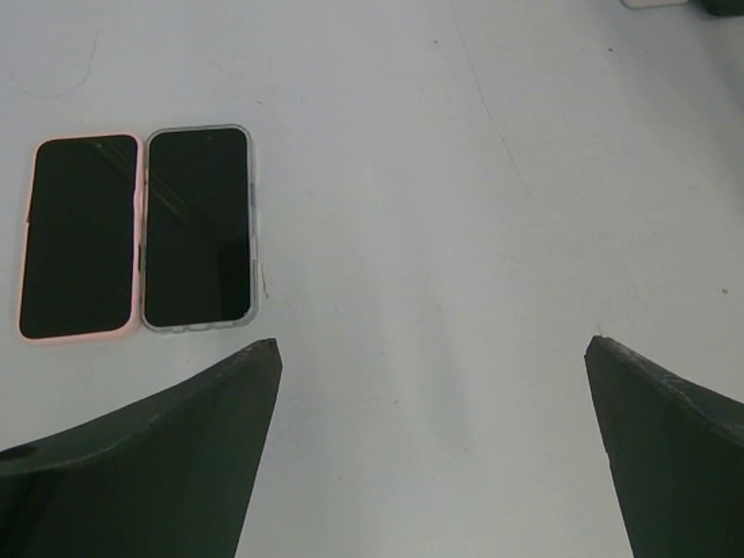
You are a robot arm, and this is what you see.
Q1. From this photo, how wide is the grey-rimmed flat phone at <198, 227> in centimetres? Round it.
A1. 7 cm.

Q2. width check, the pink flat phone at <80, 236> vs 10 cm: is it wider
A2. No.

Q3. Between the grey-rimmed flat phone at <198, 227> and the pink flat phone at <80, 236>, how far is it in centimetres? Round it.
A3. 8 cm.

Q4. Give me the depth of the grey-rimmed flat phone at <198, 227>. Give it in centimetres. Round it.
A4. 37 cm.

